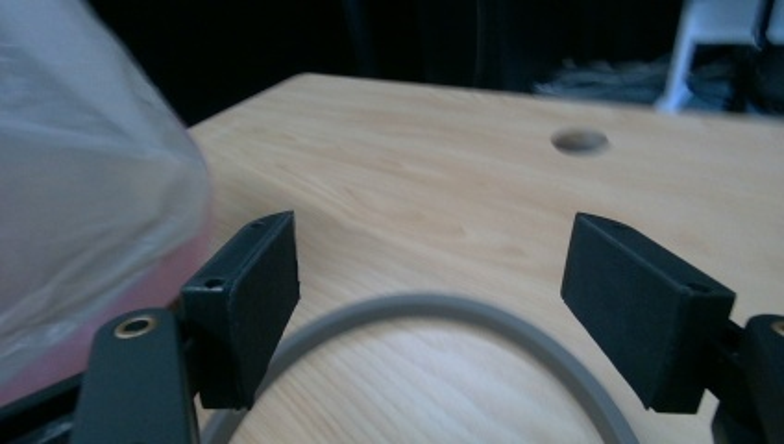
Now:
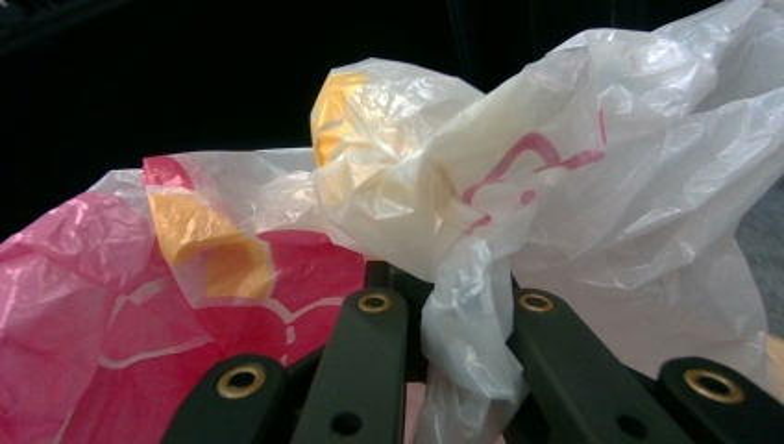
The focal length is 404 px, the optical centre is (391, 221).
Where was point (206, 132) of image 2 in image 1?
hidden
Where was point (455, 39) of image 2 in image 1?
[347, 18]
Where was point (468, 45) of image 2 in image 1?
[360, 24]
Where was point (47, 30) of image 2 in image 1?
out of view
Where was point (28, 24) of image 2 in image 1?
out of view
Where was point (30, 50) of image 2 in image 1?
out of view
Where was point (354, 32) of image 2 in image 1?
out of view
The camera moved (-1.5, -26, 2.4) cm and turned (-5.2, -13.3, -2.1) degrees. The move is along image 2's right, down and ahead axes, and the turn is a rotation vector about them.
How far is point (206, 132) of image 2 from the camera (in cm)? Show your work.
Match in image 1: hidden, so can't triangulate
Estimated depth ≈ 116.7 cm
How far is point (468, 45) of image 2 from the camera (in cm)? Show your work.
Match in image 1: (360, 24)
Lens distortion: small
Without the rotation = (360, 24) rotated by (5.2, 13.3, 2.1) degrees = (464, -26)
Disparity in y = -26 − 45 = -71 px
Pixels from centre = -26 − 221 = -247 px
Depth = (focal length × move down − pixels from centre × move ahead) / disparity = (404 × (-26) − (-247) × 2.4) / (-71) = (-10504 − (-592.8)) / (-71) = -9911.2 / (-71) = 139.6 cm
